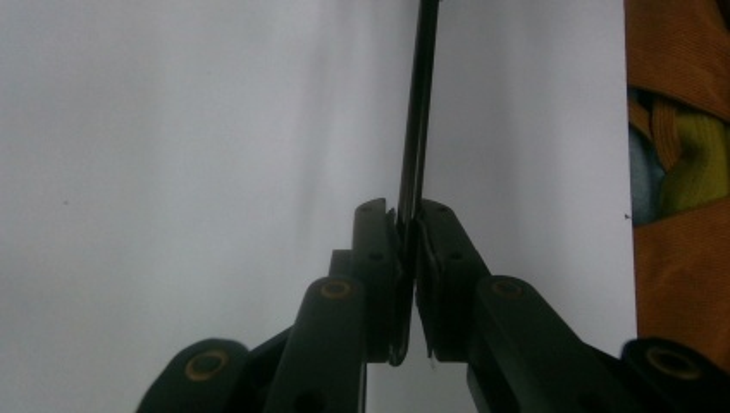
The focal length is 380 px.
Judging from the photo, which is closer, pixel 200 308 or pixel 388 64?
pixel 200 308

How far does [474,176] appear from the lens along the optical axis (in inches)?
6.11

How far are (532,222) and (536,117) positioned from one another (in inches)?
1.81

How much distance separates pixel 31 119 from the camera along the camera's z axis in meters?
0.140

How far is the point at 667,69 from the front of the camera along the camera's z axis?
8.27 inches

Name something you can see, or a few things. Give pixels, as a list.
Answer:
- dark strip (419,129)

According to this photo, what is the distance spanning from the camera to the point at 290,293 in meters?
0.142

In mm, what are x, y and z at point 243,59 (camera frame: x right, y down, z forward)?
(-50, -60, 152)

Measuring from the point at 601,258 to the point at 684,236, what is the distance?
86 millimetres

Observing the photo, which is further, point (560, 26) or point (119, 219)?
point (560, 26)

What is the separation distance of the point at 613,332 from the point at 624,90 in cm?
10.7

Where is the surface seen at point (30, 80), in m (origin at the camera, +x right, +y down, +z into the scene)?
(-0.129, -0.049, 0.142)

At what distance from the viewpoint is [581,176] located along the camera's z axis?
0.525 ft

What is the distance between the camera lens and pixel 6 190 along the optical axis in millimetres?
136

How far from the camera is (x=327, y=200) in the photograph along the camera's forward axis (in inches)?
5.81

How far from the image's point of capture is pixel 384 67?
15.8 cm

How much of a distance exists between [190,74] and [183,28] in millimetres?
20

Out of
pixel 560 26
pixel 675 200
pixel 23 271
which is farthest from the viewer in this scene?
pixel 675 200
